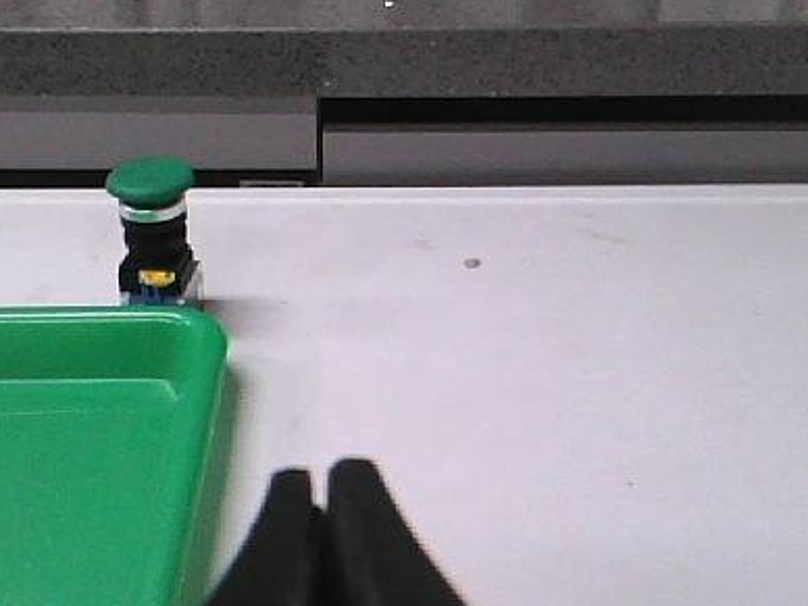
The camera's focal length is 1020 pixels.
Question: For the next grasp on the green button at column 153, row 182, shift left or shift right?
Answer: left

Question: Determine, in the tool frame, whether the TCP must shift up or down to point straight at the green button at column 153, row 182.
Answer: down

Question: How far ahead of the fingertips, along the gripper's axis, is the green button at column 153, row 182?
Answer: 32.2 centimetres

